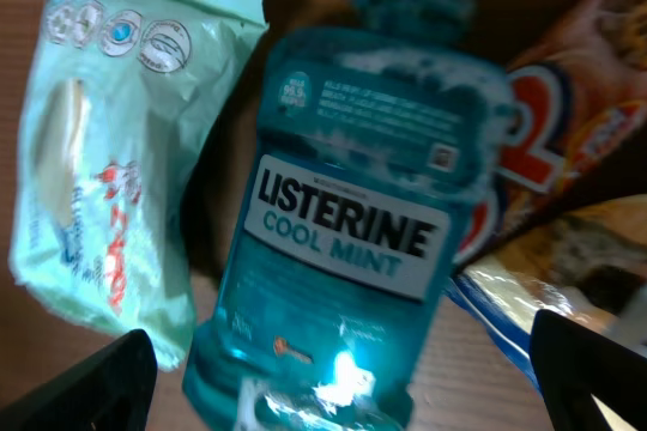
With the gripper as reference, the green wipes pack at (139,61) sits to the left.
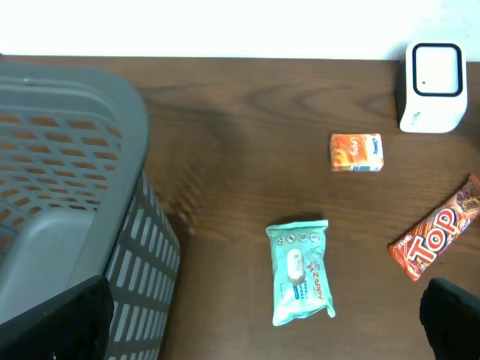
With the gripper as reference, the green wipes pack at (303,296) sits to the right.
